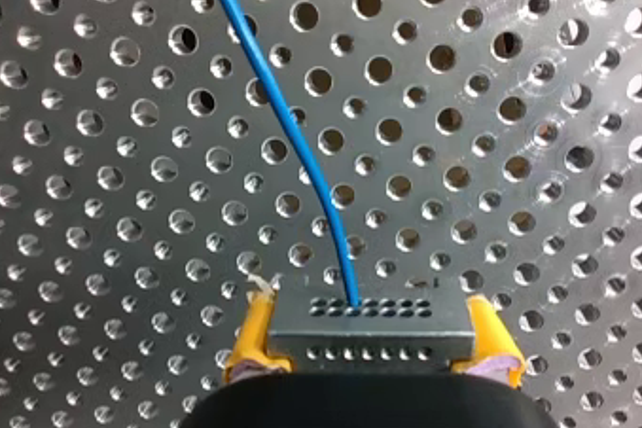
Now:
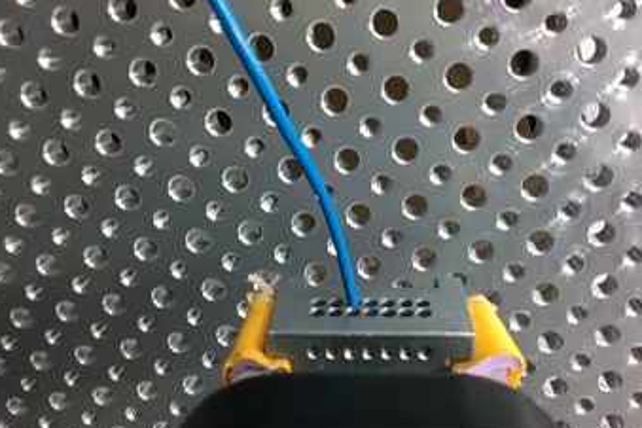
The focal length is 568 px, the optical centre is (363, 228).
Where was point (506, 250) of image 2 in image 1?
[489, 231]
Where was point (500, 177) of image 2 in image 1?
[483, 158]
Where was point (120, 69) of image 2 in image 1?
[101, 48]
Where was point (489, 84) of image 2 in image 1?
[472, 66]
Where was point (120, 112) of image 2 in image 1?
[101, 92]
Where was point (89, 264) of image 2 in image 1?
[73, 244]
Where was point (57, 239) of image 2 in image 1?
[40, 220]
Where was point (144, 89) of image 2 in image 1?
[126, 69]
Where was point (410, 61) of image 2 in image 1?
[393, 42]
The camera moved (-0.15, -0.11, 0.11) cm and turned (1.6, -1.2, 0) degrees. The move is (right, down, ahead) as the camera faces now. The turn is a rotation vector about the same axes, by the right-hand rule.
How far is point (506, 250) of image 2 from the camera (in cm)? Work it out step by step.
Match in image 1: (489, 231)
Lens distortion: small
Without the rotation = (489, 231) rotated by (-1.6, 1.2, 0) degrees = (502, 247)
Shift in x = 502 − 506 = -4 px, too small to triangulate
Estimated depth ≈ 19.9 cm
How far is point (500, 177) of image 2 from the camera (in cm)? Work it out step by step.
Match in image 1: (483, 158)
Lens distortion: small
Without the rotation = (483, 158) rotated by (-1.6, 1.2, 0) degrees = (495, 174)
Shift in x = 495 − 500 = -5 px, too small to triangulate
Estimated depth ≈ 19.0 cm
